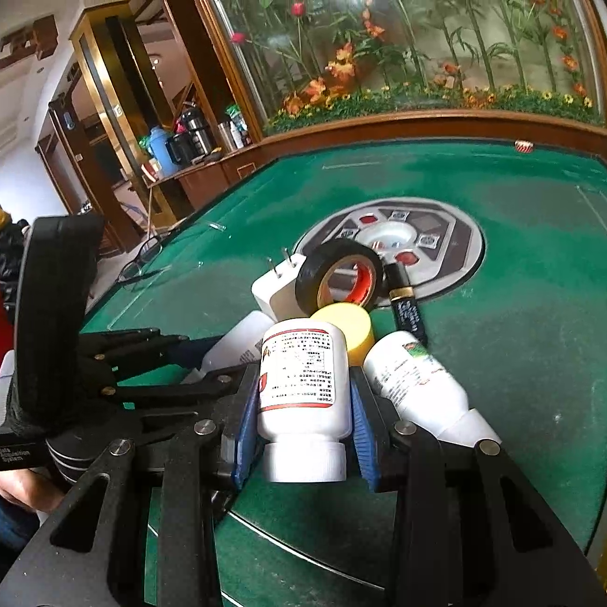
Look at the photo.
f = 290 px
Question: If you set aside whichever of the black tape roll at (341, 251) and the white tube at (305, 391) is farther from the camera, is the white tube at (305, 391) what remains?
Answer: yes

Question: Measuring in pixels up from the bottom edge of the photo, is the black tape roll at (341, 251) at a lesser height than the white tube at (305, 391)?
Answer: no

